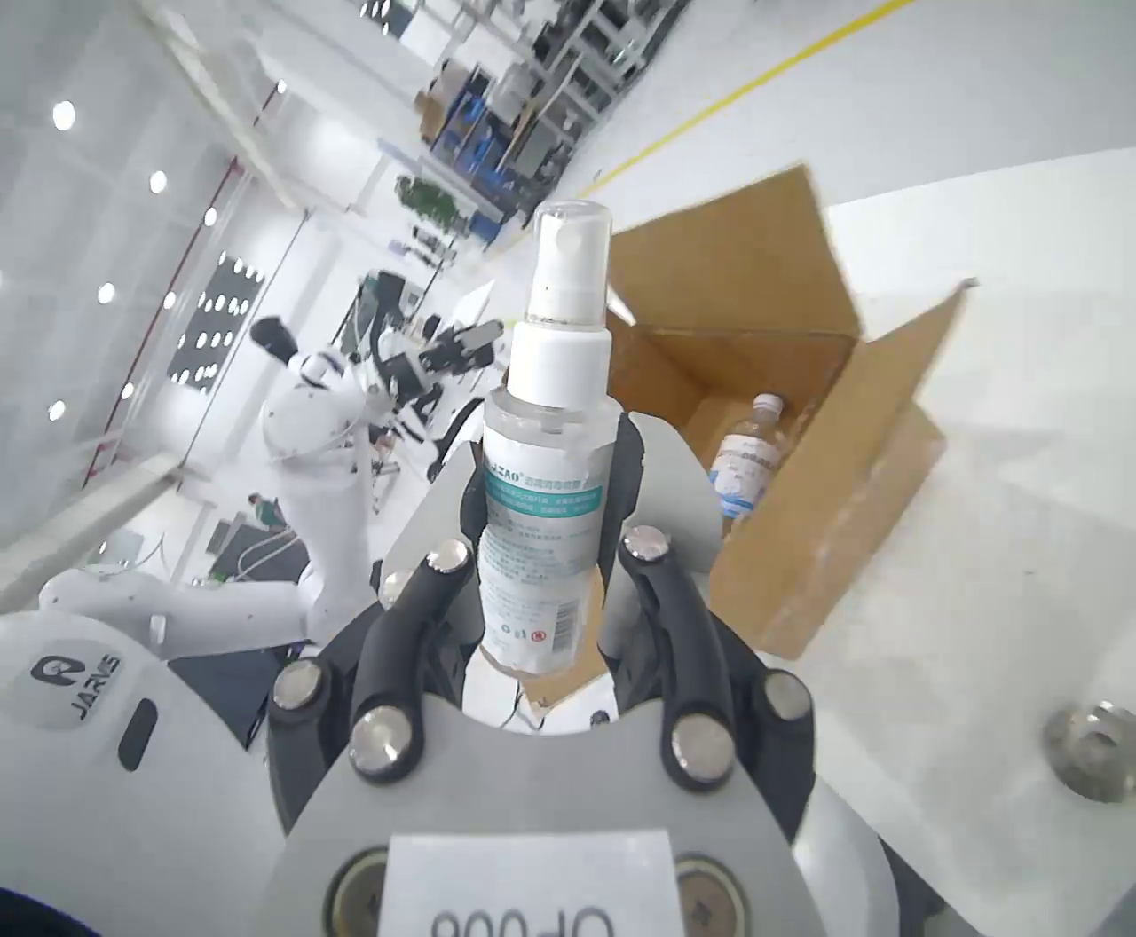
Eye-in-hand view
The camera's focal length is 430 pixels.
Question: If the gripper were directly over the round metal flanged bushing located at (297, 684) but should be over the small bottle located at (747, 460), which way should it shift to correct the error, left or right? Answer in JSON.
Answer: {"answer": "right"}

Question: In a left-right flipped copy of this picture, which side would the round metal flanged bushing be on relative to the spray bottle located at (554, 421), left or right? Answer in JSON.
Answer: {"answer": "right"}

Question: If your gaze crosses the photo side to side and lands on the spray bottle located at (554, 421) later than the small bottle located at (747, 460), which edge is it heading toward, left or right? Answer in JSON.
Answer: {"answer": "left"}

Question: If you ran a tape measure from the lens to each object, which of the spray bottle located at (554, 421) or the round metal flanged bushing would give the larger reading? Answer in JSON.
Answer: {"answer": "the spray bottle"}

